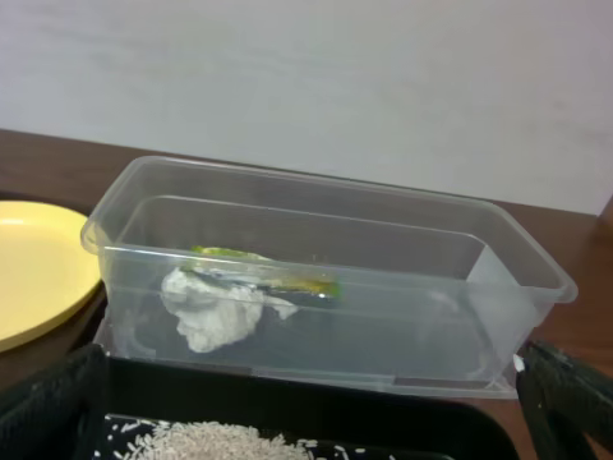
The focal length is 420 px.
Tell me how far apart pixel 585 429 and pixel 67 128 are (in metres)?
0.66

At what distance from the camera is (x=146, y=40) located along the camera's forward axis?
0.53 meters

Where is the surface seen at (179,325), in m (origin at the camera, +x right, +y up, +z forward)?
(-0.082, -0.062, 0.268)

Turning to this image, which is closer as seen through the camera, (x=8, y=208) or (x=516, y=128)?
(x=8, y=208)

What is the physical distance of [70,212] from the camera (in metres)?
0.39

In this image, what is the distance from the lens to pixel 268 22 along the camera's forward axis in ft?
1.71

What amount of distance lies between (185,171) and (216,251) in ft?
0.24

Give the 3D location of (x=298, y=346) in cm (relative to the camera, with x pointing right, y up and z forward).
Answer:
(-0.6, -7.9, 28.1)

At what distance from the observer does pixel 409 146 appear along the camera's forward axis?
612 millimetres

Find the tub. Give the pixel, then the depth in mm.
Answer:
[437, 257], 399 mm

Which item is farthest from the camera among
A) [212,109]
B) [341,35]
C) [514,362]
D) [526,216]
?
[526,216]

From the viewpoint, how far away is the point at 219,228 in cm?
36.1

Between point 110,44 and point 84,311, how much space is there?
380 millimetres

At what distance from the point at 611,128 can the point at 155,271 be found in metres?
0.68

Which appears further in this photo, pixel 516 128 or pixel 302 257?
pixel 516 128

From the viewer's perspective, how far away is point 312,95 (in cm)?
57.0

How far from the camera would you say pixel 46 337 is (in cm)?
28.7

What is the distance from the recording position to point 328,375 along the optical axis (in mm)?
292
